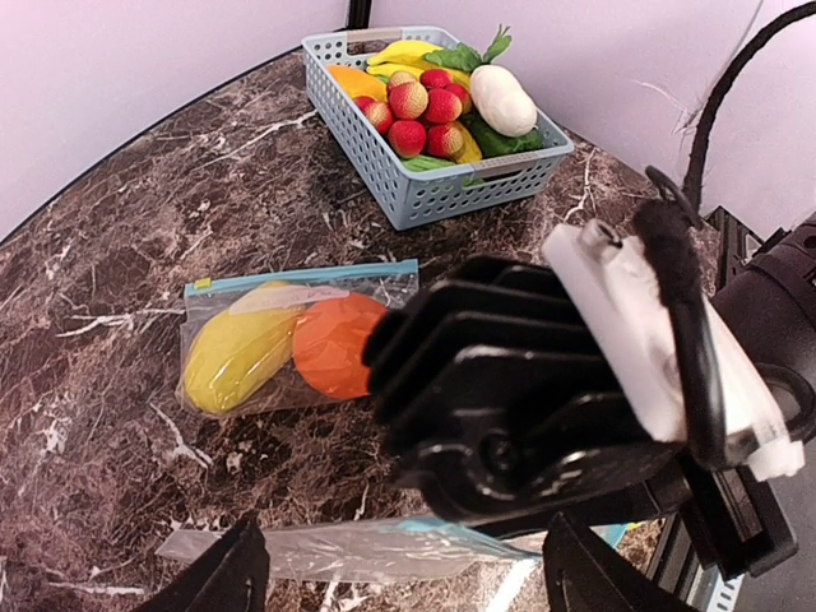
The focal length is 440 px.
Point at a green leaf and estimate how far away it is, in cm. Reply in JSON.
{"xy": [502, 38], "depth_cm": 45.5}
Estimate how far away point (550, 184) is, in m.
0.505
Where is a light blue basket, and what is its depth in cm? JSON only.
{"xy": [415, 198], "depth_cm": 38.1}
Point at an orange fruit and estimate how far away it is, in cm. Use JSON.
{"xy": [333, 330], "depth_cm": 27.8}
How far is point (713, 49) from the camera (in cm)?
42.3
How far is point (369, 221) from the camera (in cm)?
42.6
